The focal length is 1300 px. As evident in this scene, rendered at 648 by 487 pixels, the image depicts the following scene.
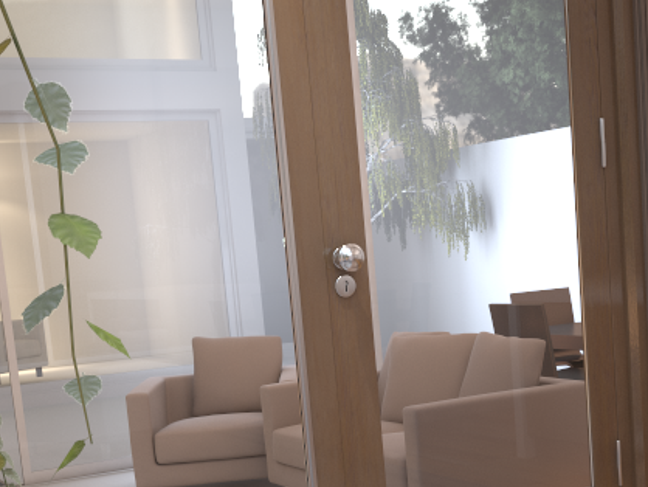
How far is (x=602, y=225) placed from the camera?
13.1 ft

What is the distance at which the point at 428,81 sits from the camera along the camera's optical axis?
3777 mm

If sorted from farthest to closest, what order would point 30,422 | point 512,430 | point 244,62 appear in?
point 512,430 → point 244,62 → point 30,422

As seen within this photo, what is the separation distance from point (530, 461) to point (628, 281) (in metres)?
0.64

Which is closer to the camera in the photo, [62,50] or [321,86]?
[62,50]

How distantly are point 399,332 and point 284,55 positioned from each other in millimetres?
796

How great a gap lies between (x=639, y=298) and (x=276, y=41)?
1340 mm

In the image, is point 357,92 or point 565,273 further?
point 565,273

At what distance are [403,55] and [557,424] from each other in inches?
46.2

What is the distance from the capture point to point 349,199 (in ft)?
12.0

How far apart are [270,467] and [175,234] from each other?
2.14 feet

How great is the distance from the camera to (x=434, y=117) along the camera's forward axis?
3783 mm

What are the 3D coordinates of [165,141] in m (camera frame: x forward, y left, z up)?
(3.47, 0.39, 0.24)

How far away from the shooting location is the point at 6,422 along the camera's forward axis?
329 centimetres

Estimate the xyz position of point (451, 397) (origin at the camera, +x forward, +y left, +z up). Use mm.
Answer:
(3773, -365, -440)

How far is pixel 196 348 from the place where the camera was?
3.48 m

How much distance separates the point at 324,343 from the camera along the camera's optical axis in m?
3.61

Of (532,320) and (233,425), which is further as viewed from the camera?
(532,320)

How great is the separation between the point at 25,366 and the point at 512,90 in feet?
5.09

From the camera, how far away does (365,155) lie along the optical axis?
3692mm

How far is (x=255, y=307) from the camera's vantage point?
11.6 feet

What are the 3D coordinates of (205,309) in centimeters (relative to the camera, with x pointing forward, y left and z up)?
(349, 30, -18)

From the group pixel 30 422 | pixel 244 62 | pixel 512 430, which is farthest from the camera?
pixel 512 430
